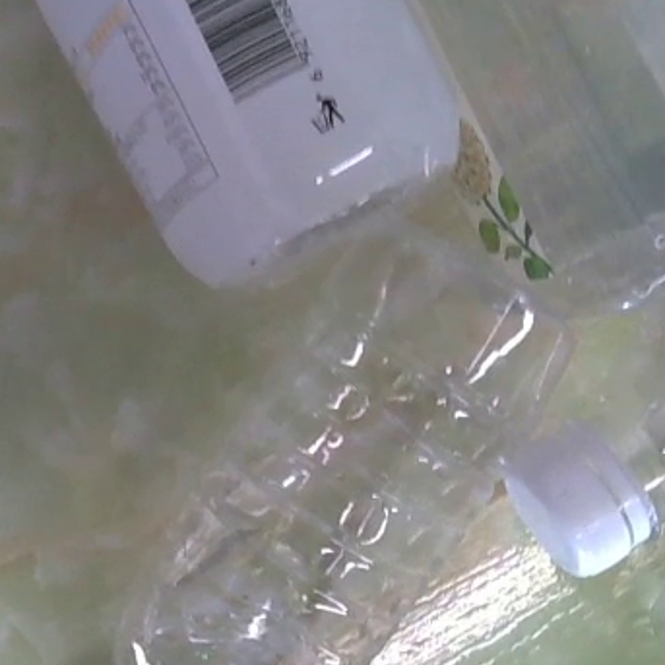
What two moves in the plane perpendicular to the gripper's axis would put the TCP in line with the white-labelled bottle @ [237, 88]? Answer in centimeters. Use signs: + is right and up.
-0.9, 5.2

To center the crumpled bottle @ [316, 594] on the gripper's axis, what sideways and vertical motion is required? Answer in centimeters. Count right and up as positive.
0.8, -7.2

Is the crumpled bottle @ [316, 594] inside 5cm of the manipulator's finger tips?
no

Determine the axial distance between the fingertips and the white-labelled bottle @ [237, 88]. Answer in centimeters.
6.9

